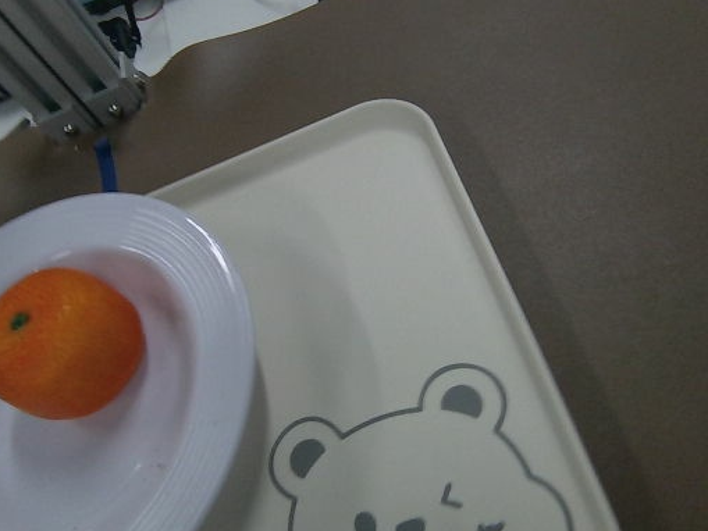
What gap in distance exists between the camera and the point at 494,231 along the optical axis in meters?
0.304

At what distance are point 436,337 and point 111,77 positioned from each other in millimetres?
263

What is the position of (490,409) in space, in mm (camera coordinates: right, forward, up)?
(55, 263, -59)

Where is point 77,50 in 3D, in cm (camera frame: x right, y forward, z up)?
(-16.2, 37.5, 12.6)

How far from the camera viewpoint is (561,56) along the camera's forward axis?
0.342 m

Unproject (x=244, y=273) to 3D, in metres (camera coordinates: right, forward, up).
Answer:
(-0.057, 0.330, -0.004)

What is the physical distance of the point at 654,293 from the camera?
27.0 cm

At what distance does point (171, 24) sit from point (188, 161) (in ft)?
1.040

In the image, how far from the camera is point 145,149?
398 millimetres

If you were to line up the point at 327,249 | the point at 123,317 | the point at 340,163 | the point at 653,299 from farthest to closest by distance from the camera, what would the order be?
the point at 340,163 → the point at 327,249 → the point at 123,317 → the point at 653,299

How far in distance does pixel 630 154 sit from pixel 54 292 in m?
0.271

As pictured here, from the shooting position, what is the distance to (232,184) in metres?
0.362

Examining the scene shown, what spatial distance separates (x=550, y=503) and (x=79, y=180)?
0.326m

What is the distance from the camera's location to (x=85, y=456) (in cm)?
30.3

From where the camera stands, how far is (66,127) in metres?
0.408

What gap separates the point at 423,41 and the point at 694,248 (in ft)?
0.621

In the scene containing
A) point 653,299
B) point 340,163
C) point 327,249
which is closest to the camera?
point 653,299

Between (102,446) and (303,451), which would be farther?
(102,446)

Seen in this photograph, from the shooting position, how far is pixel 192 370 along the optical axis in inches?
11.62

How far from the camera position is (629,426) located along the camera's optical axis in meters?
0.248

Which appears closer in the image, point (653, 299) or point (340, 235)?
point (653, 299)

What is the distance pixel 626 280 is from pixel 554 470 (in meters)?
0.087

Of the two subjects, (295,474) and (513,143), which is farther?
(513,143)
